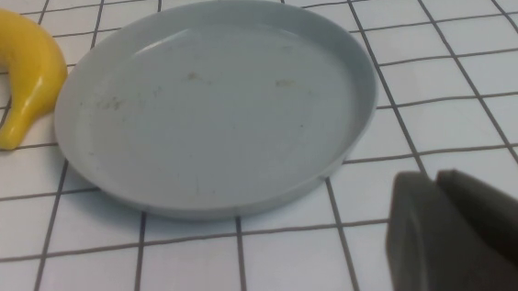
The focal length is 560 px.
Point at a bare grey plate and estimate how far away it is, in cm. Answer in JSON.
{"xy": [212, 109], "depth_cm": 34.0}
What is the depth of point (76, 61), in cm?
39.8
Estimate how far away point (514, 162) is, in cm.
28.7
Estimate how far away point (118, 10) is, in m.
0.444
